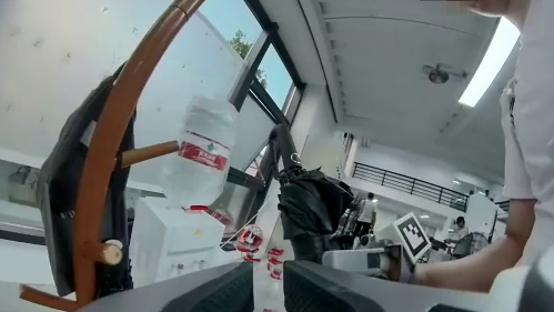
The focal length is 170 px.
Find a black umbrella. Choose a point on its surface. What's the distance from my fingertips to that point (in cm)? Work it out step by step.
Where the fingertips would meet: at (281, 258), depth ≈ 11.0 cm
Black umbrella: at (315, 200), depth ≈ 20.7 cm
Ahead = object depth - fingertip depth = 20.7 - 11.0 = 9.7 cm
Right of the fingertips ≈ 5.0 cm
Down from the fingertips ≈ -2.9 cm
Straight-line distance = sqrt(ahead^2 + right^2 + down^2) = sqrt(9.7^2 + 5.0^2 + (-2.9)^2) = 11.3 cm
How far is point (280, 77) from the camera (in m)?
1.778
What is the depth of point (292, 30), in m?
1.309
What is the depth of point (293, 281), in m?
0.099
